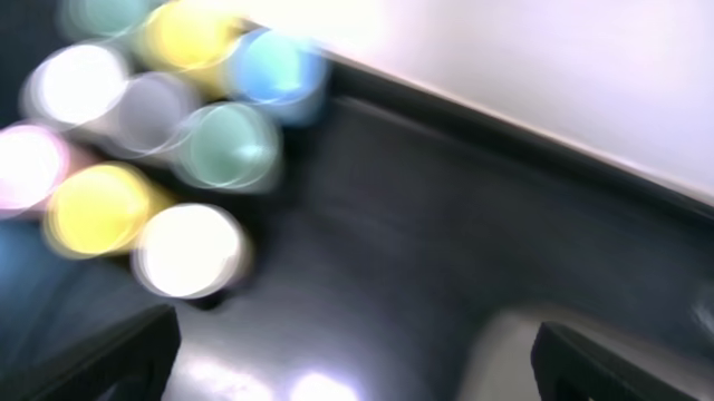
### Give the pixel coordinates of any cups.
(x=191, y=247)

